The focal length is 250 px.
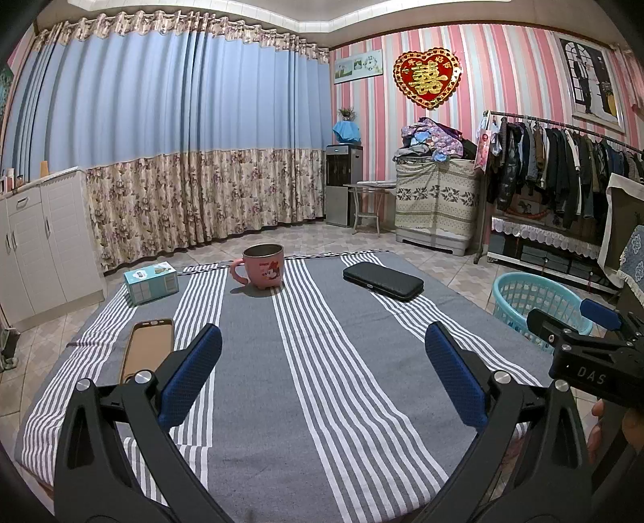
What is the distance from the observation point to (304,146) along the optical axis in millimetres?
2892

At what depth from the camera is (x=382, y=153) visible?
277.4cm

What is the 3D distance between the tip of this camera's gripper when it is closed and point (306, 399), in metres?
0.14

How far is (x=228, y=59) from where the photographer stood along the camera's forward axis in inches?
74.23

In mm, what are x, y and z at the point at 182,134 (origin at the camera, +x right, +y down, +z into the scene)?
(-1312, -1140, 1875)

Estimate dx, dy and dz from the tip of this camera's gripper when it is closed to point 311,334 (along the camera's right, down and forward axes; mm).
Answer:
(-14, 74, 201)

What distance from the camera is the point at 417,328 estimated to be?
13.13 inches

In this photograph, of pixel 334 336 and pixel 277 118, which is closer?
pixel 334 336

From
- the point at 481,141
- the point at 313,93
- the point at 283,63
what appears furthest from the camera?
the point at 313,93

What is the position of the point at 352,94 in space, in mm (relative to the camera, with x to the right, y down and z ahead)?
(403, -2132, 2778)

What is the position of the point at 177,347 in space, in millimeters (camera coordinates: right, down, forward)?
(-197, 125, 282)

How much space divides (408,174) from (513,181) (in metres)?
1.01

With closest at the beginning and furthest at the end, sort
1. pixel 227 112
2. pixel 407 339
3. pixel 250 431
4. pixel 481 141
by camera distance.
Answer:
pixel 250 431 < pixel 407 339 < pixel 481 141 < pixel 227 112

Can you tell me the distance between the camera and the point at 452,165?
72.52 inches

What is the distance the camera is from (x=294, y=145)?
2.80 m

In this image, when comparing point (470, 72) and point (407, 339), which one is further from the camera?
point (470, 72)

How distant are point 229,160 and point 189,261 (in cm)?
111.6

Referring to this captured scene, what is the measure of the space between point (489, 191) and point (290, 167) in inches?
87.25

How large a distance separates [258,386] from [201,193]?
2.37m

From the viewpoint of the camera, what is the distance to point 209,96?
1927mm

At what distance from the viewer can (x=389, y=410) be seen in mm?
201

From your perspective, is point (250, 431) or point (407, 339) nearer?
point (250, 431)

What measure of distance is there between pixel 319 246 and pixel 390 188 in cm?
107.0

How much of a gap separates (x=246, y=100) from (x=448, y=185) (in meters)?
2.22

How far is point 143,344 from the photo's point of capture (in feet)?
0.88

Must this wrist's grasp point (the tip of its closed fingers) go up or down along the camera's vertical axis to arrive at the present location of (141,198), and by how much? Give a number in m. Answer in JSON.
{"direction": "up", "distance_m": 0.548}

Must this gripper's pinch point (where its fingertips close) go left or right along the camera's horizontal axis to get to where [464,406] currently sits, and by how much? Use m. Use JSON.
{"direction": "right", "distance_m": 0.048}
